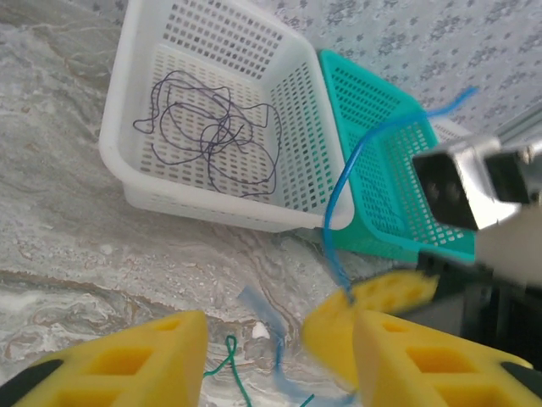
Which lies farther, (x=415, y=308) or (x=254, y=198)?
(x=254, y=198)

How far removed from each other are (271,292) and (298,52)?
1.202 feet

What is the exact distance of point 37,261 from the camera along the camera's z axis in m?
0.281

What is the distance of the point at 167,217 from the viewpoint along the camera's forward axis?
367 mm

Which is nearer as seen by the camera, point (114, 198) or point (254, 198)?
point (114, 198)

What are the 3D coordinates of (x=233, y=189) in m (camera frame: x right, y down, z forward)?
(-0.054, -0.019, 0.427)

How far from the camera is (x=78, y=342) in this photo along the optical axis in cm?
27.0

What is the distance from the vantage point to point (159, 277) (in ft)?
1.084

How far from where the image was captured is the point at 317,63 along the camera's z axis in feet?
1.647

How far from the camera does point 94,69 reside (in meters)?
0.409

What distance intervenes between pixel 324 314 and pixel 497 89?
2.426 ft

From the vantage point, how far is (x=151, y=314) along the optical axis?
31.0 centimetres

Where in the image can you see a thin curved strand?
(335,193)

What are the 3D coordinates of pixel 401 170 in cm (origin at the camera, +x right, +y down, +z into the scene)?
(24.5, -6.4, 64.2)

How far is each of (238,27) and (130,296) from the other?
402mm

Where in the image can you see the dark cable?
(212, 136)

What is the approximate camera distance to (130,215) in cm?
34.5

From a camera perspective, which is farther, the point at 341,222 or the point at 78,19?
the point at 78,19

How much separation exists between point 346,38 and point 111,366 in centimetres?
59.0
